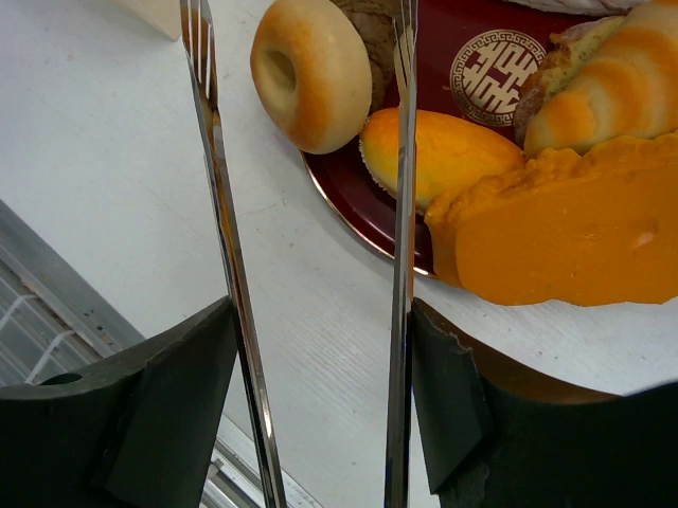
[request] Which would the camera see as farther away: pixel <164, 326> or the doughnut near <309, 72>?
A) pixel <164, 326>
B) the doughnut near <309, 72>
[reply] A) pixel <164, 326>
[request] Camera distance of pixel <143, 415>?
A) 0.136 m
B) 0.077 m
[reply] B) 0.077 m
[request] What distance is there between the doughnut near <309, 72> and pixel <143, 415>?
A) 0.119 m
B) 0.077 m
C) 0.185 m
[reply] C) 0.185 m
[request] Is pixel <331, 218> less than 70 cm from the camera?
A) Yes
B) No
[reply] A) Yes
